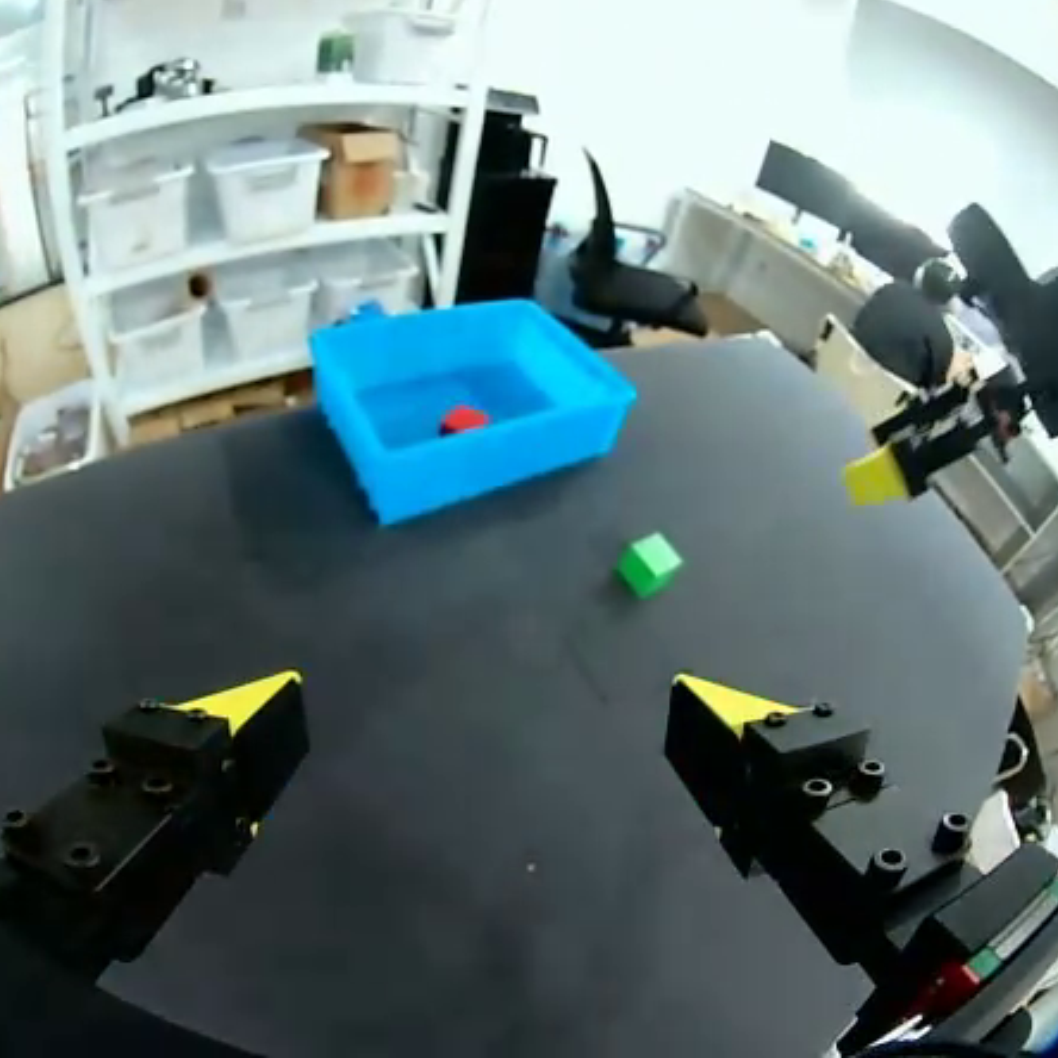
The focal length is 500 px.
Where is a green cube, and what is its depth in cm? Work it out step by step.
Position in the image: (654, 561)
Endpoints: (625, 587), (669, 543)
Apparent size = √((669 − 625)² + (587 − 543)²) = 62 px
Real size ≈ 4.5 cm
Depth = focal length × real size ÷ apparent size = 500 × 4.5 ÷ 62 = 36.3 cm
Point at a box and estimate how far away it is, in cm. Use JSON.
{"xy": [489, 463], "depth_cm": 36.6}
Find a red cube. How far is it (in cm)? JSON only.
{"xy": [461, 415], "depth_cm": 40.1}
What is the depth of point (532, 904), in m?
0.199
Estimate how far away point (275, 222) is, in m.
1.067
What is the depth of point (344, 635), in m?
0.292
